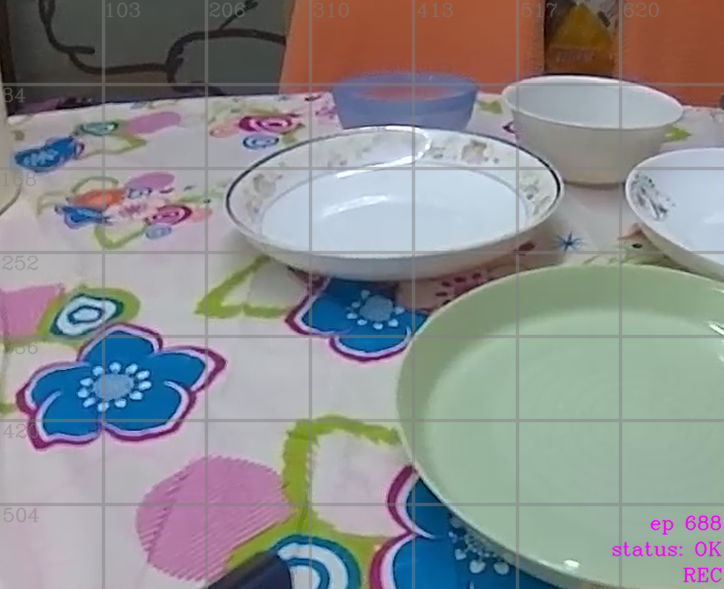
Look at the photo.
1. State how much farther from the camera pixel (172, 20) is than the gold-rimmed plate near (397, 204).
116.8 centimeters
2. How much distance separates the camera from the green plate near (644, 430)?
26.1 centimeters
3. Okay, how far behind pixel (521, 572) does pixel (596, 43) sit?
108.4 centimeters
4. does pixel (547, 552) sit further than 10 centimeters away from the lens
yes
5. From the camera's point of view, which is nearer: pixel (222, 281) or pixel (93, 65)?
pixel (222, 281)
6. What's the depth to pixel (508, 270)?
37.1 centimeters
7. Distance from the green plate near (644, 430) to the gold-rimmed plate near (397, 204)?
22.0 centimeters
